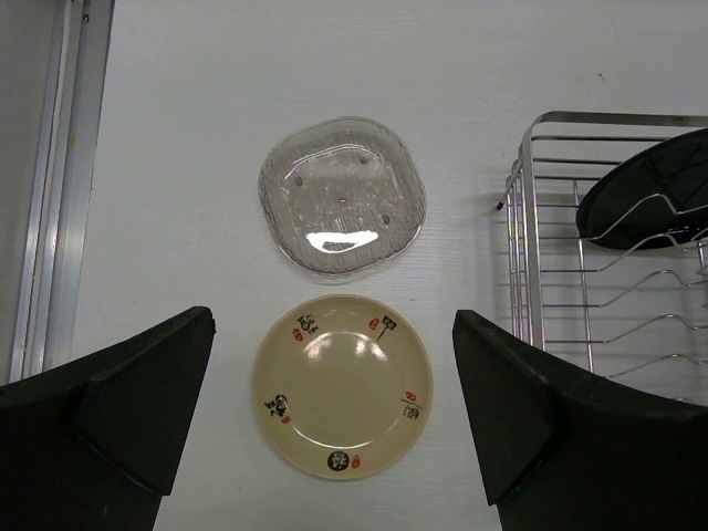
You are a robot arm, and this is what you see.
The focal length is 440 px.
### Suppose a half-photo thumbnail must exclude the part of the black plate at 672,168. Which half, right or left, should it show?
left

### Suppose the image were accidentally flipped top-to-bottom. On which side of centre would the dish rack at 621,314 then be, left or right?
right

